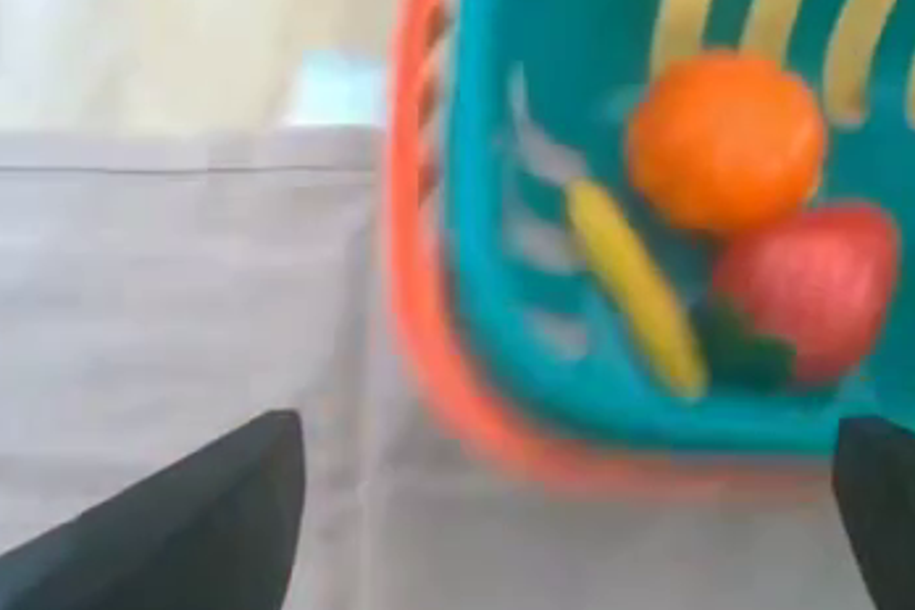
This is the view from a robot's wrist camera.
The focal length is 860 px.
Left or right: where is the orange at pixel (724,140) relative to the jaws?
right
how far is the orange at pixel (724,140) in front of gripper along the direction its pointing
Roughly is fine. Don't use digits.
eleven centimetres
